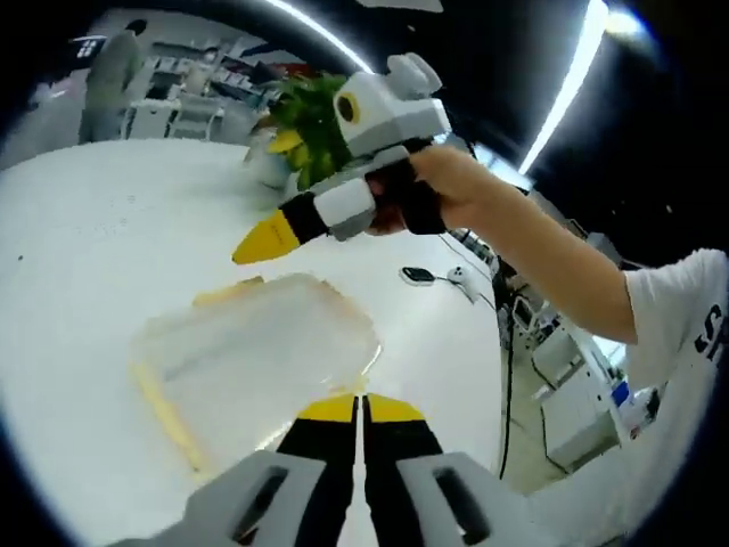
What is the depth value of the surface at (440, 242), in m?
It's roughly 1.106m from the lens.
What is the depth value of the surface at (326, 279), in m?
It's roughly 0.370m from the lens.
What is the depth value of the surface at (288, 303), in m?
It's roughly 0.288m from the lens.
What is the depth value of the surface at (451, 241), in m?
It's roughly 1.349m from the lens.
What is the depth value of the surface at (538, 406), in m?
It's roughly 1.853m from the lens.
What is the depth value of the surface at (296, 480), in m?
It's roughly 0.045m from the lens.
